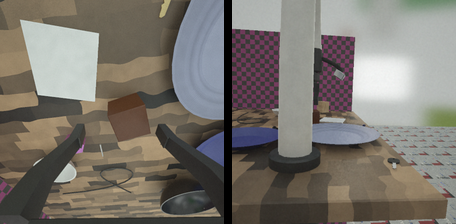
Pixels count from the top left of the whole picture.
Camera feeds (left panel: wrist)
**Question:** Which of the two, the bowl at x=186, y=200 or the surface at x=86, y=160, is further from the camera?
**Answer:** bowl at x=186, y=200

**Question:** Estimate how far from the lens the tile at x=62, y=60 is. Measure in m. Just the number.
**Answer:** 0.141

**Question:** Identify the one closer to the camera: the block at x=128, y=117 or the surface at x=175, y=112.
**Answer:** block at x=128, y=117

**Question:** Distance of the surface at x=182, y=169 relative to the bowl at x=186, y=200? Measure in m. Just the number.
**Answer:** 0.156

**Question:** Camera distance of the plate at x=220, y=149? Measure in m. Just the number.
**Answer:** 0.237

**Question:** Depth reading at the surface at x=113, y=142? Measure in m. Just the number.
**Answer:** 0.224

